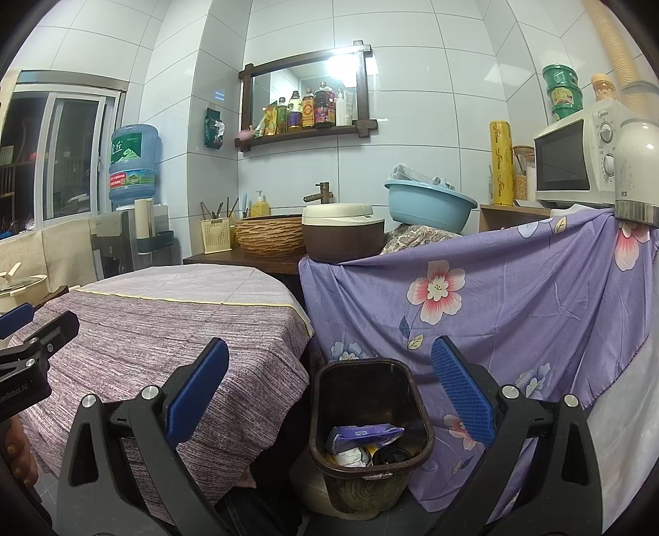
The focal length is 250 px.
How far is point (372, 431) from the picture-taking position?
0.497m

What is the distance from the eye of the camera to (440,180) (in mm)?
843

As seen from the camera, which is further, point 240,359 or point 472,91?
point 472,91

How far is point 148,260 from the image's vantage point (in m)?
0.905

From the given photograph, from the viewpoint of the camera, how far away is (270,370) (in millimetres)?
331

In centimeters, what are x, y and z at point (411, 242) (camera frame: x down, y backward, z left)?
(-7.1, -72.3, -24.1)

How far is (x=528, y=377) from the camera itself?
1.218ft

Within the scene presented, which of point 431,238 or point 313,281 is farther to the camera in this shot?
point 313,281

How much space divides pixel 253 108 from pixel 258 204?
0.600 meters

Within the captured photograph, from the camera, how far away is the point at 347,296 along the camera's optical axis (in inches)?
29.30

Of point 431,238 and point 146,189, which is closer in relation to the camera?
point 431,238

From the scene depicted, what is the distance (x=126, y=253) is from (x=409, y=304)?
3.641 feet

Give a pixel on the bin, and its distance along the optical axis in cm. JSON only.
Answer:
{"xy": [424, 429], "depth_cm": 35.4}

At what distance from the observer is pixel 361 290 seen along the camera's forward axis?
2.373 feet

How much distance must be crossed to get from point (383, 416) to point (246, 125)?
148.6 cm

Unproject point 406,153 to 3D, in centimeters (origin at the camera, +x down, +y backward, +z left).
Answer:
(-53.3, -107.6, -35.8)

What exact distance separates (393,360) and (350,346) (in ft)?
0.806

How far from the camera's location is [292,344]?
1.389 ft
